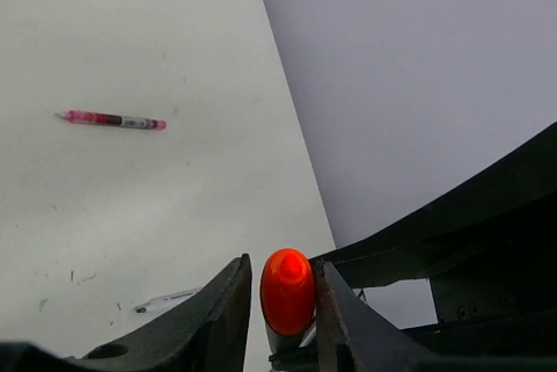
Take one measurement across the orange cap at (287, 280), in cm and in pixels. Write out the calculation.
Real size ≈ 2.6 cm
Edge pixels: (287, 248), (287, 335)
Apparent size = 335 - 248 = 87 px
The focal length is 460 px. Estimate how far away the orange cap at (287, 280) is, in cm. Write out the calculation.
Depth = focal length · real size / apparent size = 460 · 2.6 / 87 = 13.7 cm
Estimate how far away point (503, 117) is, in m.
0.688
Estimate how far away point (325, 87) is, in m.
0.784
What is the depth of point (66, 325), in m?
0.354
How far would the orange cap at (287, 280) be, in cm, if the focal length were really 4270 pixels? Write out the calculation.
Depth = focal length · real size / apparent size = 4270 · 2.6 / 87 = 127.6 cm
